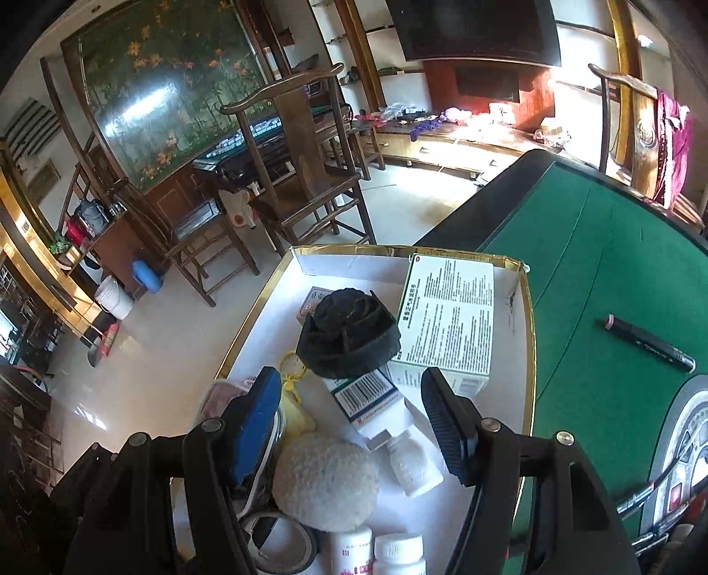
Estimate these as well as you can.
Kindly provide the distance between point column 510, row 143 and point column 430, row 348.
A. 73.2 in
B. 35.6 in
A
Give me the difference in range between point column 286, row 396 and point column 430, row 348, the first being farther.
1.1 in
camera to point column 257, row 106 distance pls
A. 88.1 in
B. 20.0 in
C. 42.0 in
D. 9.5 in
A
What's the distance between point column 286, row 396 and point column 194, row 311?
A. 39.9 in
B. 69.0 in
B
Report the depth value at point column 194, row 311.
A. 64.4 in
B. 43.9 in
A
